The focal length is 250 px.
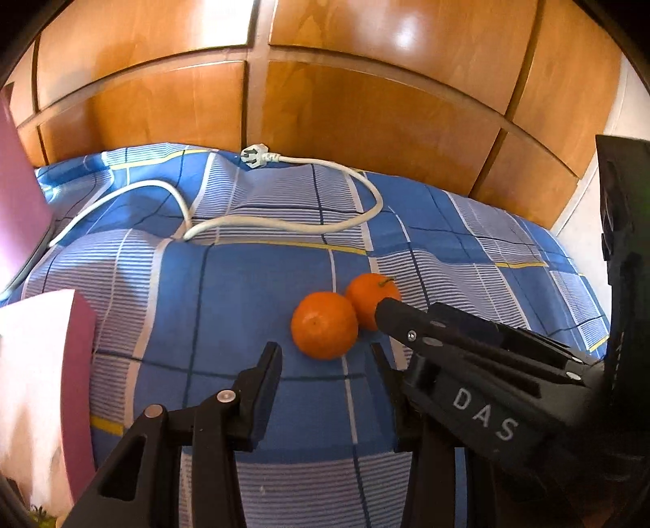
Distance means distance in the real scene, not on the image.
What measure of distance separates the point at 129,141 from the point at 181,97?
99 mm

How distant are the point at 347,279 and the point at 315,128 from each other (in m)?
0.21

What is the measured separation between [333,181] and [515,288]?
24.4 centimetres

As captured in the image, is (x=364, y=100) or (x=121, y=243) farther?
(x=364, y=100)

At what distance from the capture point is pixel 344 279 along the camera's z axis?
188 mm

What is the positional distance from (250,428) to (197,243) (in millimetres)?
145

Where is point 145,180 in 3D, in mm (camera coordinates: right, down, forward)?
(-209, -120, 223)

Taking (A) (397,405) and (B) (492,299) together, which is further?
(B) (492,299)

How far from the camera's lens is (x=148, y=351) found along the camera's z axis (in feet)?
0.41

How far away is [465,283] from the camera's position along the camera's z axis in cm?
21.6

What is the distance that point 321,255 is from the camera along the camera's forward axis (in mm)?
196

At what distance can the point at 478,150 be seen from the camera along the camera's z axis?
1.007 ft

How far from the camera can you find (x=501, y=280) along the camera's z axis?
230mm

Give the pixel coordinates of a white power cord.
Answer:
[284,221]

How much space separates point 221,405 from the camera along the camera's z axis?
0.226 ft

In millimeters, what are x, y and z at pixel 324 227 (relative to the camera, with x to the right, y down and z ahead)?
(1, -39, 174)

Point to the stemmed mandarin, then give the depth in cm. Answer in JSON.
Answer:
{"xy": [372, 297], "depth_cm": 15.1}

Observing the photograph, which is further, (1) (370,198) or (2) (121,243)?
(1) (370,198)

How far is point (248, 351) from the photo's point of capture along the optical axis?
0.14m
